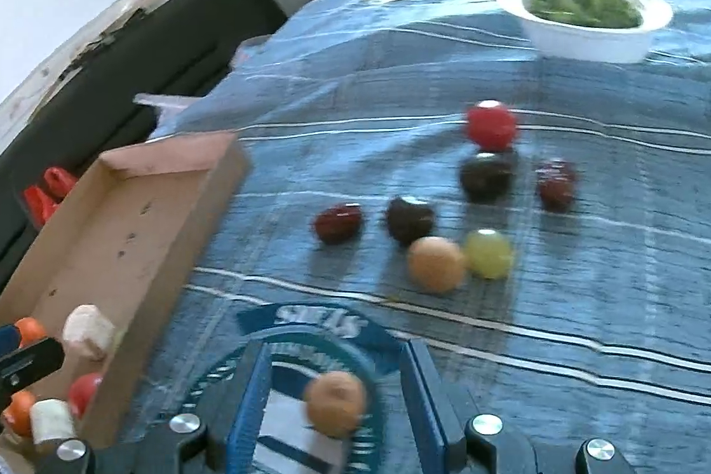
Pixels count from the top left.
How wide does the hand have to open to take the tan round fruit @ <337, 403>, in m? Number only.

0.025

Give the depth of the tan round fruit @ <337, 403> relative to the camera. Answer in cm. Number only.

14.6

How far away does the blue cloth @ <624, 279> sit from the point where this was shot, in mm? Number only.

145

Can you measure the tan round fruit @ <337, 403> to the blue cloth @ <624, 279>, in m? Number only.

0.142

